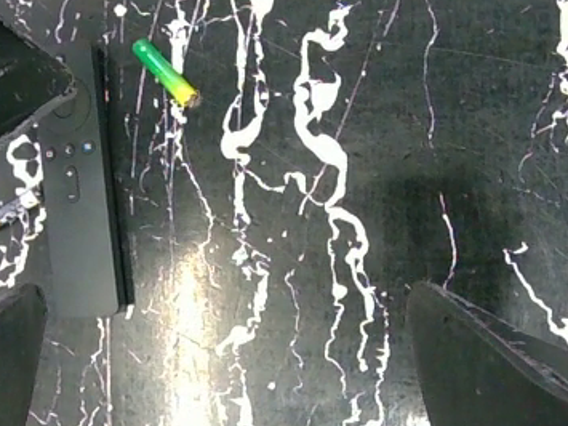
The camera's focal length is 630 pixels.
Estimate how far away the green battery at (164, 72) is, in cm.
34.2
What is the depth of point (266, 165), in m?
0.323
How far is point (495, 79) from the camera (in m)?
0.293
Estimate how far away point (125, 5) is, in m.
0.346
